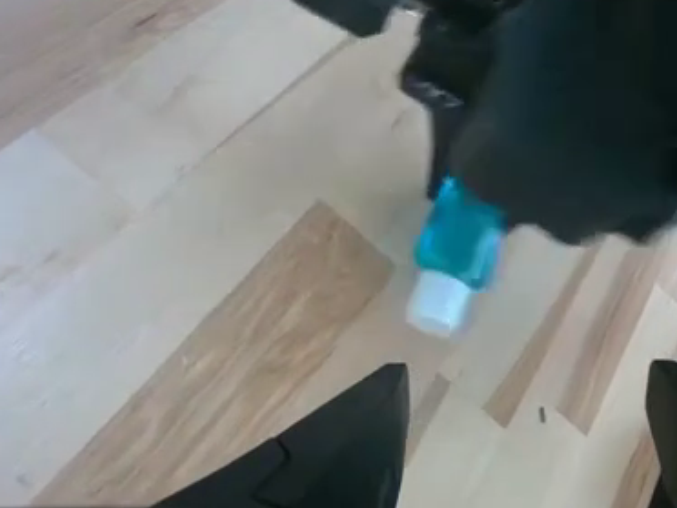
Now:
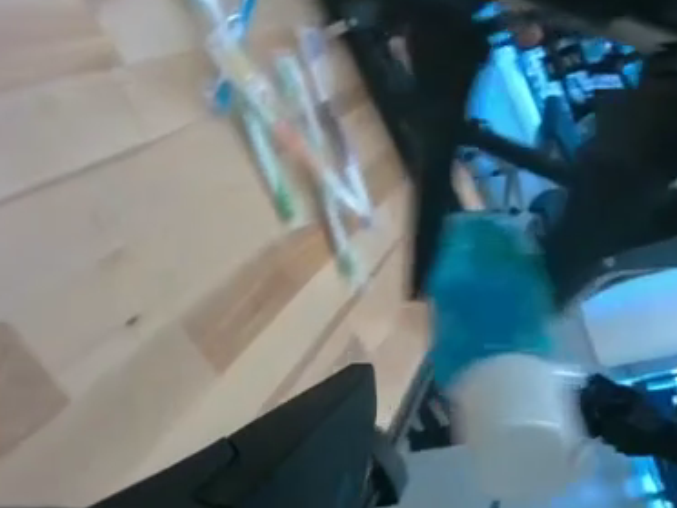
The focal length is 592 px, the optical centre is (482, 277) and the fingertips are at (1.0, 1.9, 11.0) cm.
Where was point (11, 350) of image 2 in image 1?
[336, 224]
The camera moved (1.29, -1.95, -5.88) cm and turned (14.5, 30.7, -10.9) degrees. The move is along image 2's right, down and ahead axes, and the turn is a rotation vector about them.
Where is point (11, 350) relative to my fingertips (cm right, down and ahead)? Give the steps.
In image 1: (336, 224)
Lens distortion: small
With the camera's turn undone = (336, 224) rotated by (-14.5, -30.7, 10.9) degrees = (-98, 311)
Disparity in x = -98 − 11 = -109 px
Pixels from centre = -98 − 482 = -580 px
Depth = (focal length × move right − pixels from centre × move ahead) / disparity = (592 × 1.29 − (-580) × (-5.88)) / (-109) = (763.68 − 3410.4) / (-109) = -2646.72 / (-109) = 24.3 cm
Right of the camera ≈ -19.6 cm
Down from the camera ≈ 3.1 cm
From the fingertips = (right, down, depth) − fingertips = (-19.6, 3.1, 24.3) − (1.0, 1.9, 11.0) = (-20.6, 1.2, 13.3) cm
Would closing now pinch that exact spot? no
